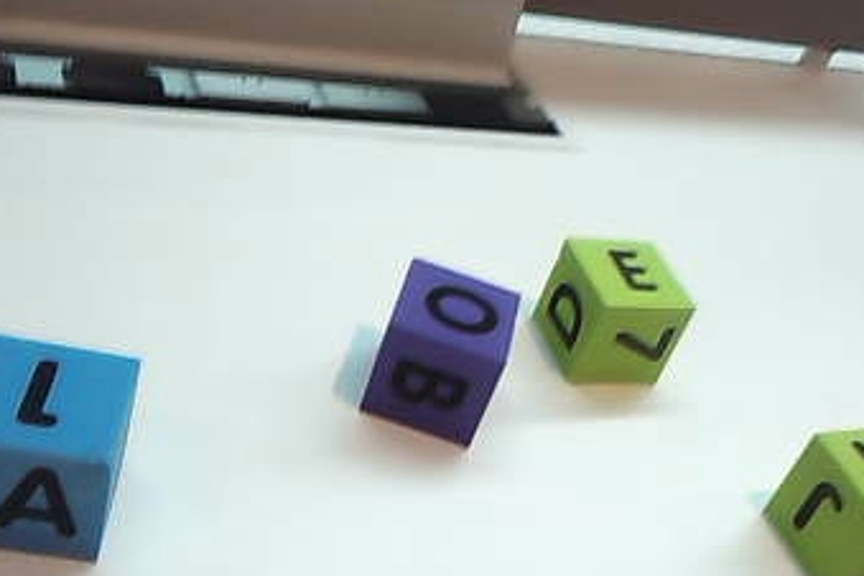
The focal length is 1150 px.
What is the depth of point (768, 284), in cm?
68.1
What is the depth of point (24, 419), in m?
0.368
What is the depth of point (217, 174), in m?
0.599
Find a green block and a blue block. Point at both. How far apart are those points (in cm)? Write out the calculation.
Green block: at (615, 312), depth: about 52.5 cm
Blue block: at (42, 414), depth: about 37.2 cm
Offset in the image plane: about 20.5 cm
Depth offset = 52.5 - 37.2 = 15.3 cm
Distance = sqrt(offset in the image plane^2 + depth offset^2) = sqrt(20.5^2 + 15.3^2) = 25.6 cm
